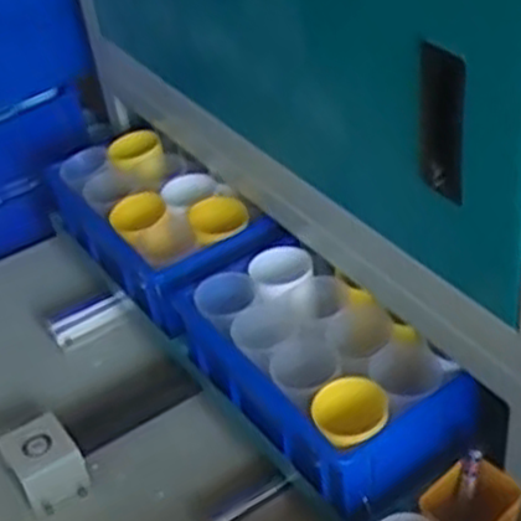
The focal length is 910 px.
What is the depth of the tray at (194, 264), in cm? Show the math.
Endpoints: (46, 173), (284, 233)
True size ≈ 28.7 cm
Size in the image = √((284 − 46)² + (233 − 173)²) = 245 px
Distance from the camera = focal length × true size ÷ size in the image = 910 × 28.7 ÷ 245 = 106.6 cm
